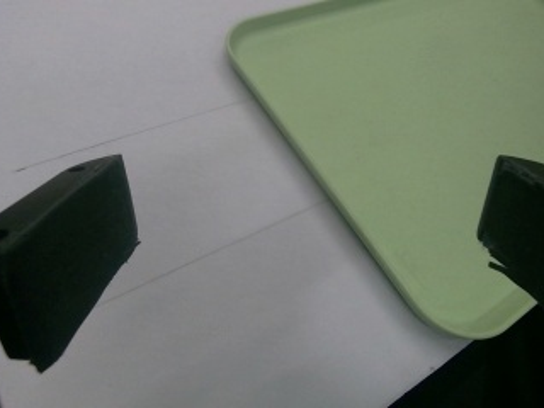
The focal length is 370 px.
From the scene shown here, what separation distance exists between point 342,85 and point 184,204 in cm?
14.7

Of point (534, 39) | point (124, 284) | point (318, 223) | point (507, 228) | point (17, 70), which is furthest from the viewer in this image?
point (534, 39)

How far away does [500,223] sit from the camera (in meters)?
0.085

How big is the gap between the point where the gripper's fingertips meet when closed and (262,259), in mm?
96

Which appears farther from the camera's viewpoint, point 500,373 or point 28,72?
point 28,72

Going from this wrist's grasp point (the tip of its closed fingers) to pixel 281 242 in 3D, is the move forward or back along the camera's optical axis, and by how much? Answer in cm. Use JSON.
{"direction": "forward", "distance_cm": 9.6}

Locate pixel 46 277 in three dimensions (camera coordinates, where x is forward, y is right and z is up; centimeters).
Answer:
(6.5, -3.9, -1.3)

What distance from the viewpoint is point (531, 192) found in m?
0.077

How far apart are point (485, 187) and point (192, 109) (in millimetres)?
199

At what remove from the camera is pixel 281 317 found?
0.600ft

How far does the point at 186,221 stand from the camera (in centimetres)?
20.1

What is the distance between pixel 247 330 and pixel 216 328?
1.5cm

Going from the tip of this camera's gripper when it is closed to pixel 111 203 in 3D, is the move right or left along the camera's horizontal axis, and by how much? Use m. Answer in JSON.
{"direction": "left", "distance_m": 0.043}

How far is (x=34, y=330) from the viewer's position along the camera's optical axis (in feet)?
0.206

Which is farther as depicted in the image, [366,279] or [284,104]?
[284,104]

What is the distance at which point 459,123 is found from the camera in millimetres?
267

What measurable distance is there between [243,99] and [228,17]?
0.291ft

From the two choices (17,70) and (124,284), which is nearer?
(124,284)

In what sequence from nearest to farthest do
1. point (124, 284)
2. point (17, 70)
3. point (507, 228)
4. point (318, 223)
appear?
point (507, 228) < point (124, 284) < point (318, 223) < point (17, 70)

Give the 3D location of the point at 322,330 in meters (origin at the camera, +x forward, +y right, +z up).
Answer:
(0.182, 0.025, -0.063)

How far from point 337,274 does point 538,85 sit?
0.833 ft

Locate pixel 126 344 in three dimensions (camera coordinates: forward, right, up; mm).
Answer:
(168, -66, -63)

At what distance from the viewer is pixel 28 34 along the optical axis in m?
0.254

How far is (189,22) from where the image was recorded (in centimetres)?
28.5

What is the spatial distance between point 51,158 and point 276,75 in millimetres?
154

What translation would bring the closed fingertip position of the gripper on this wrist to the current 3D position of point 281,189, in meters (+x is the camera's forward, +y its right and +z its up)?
(0.113, -0.002, 0.004)

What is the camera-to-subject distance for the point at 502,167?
8.4cm
